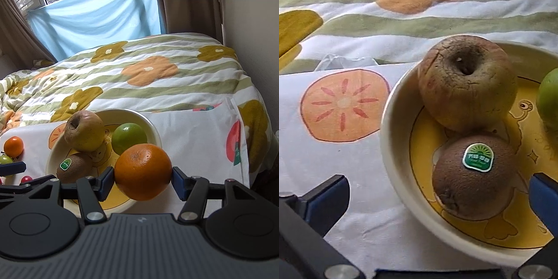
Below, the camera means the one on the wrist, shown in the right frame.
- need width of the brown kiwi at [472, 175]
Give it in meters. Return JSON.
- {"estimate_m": 0.057}
